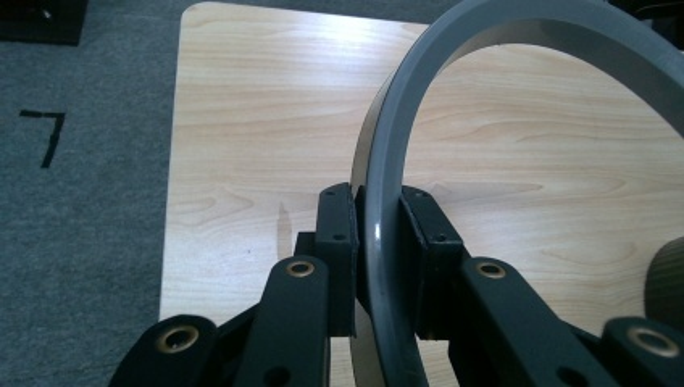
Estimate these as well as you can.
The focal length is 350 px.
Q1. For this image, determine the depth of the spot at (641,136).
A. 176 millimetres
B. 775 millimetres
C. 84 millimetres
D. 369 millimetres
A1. D.

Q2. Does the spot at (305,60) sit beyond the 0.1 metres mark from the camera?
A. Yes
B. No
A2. A.

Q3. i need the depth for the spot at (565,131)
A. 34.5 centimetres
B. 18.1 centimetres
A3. A.

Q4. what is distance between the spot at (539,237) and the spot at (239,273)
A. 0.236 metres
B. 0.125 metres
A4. A.

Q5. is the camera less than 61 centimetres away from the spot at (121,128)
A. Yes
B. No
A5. B.

